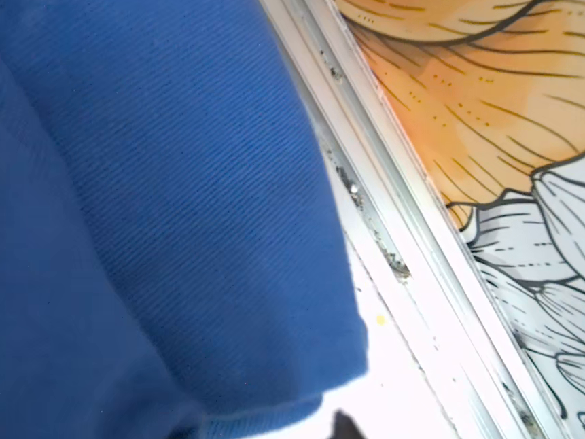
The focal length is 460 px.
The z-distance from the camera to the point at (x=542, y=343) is 27 cm.
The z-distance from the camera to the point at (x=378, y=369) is 21 cm.
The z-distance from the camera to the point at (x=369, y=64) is 26 cm.
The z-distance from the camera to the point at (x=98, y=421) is 8 cm.
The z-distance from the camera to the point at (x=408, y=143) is 27 cm.
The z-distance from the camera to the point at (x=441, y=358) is 22 cm.
